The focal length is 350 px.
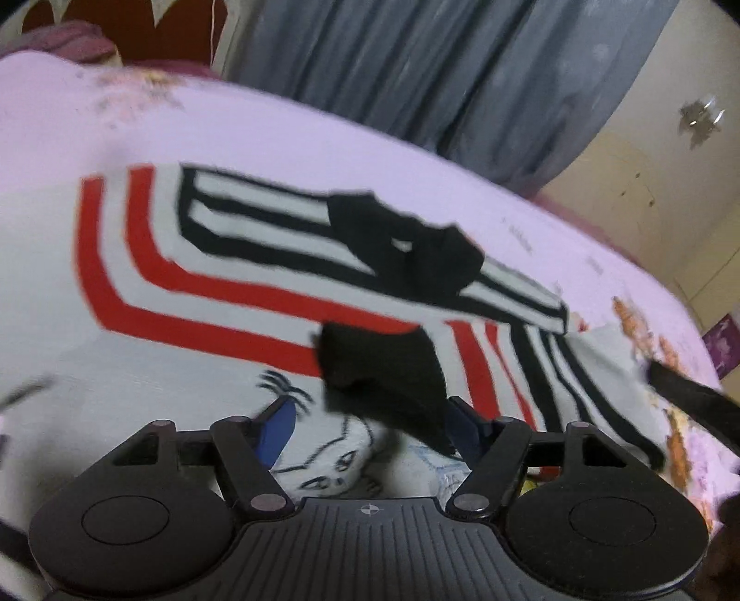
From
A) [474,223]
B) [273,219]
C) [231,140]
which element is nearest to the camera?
[273,219]

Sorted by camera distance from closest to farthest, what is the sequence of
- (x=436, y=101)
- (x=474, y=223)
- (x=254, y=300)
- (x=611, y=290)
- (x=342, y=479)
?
(x=342, y=479) < (x=254, y=300) < (x=474, y=223) < (x=611, y=290) < (x=436, y=101)

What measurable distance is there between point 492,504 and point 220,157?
31.0 centimetres

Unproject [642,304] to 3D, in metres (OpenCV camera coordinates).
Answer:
(0.502, -0.041, 0.488)

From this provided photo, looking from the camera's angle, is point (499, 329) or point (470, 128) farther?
point (470, 128)

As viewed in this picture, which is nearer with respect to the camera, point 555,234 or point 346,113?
point 555,234

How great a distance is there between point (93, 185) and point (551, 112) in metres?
1.63

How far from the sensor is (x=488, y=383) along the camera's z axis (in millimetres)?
218

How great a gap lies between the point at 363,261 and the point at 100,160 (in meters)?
0.25

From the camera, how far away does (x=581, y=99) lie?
41.57 inches

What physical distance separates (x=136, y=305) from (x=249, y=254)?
3.00 inches

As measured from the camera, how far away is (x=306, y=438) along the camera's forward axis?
149 mm

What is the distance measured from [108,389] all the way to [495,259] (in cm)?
33.3

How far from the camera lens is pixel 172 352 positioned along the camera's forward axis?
5.68 inches

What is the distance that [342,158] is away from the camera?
1.084 ft

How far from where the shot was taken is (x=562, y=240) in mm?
466

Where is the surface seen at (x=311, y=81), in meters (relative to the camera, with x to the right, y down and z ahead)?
(-0.239, -1.031, 1.172)

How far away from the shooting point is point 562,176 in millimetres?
1551

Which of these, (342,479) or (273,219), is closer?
(342,479)

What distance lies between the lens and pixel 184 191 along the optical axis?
0.680 ft

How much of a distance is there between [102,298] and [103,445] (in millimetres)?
79

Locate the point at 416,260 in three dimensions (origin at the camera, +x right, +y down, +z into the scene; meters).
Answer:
(0.037, -0.051, 0.265)

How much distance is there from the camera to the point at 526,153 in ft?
4.36
